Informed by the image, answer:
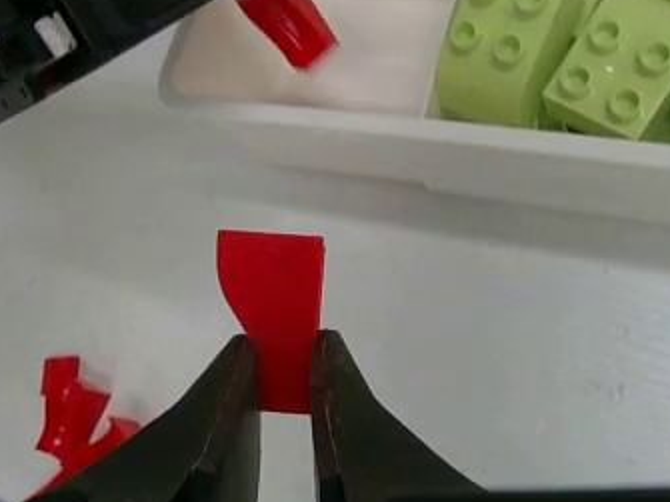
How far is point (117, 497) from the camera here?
0.075m

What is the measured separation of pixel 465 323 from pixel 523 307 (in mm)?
20

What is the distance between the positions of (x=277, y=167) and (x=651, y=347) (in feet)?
0.506

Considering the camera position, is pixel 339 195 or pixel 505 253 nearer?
pixel 505 253

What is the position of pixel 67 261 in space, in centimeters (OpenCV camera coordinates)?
(-11.6, 0.4, 34.0)

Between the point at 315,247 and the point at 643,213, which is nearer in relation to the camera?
the point at 315,247

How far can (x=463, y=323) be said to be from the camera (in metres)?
0.274

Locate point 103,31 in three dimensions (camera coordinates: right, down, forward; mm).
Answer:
(-52, -49, 176)

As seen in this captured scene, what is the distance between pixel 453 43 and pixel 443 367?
4.23 inches

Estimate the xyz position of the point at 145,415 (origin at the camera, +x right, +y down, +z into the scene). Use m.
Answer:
(-0.074, 0.063, 0.304)

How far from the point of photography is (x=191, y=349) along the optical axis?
12.05 inches

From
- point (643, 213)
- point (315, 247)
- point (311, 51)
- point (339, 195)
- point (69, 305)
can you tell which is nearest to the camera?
point (315, 247)

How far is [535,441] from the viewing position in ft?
0.834

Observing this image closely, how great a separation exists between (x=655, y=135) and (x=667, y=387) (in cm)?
7.8

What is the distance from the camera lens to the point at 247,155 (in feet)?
1.066

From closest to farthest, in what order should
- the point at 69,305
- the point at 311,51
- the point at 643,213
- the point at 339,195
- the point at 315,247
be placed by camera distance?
1. the point at 315,247
2. the point at 643,213
3. the point at 311,51
4. the point at 339,195
5. the point at 69,305

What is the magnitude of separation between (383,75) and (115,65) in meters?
0.134

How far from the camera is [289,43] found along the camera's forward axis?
269mm

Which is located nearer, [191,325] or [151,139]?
[191,325]

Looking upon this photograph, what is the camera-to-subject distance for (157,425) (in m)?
0.099

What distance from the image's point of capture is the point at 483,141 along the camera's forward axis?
22.4cm

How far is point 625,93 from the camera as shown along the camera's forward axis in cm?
22.9

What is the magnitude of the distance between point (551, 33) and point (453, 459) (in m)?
0.139
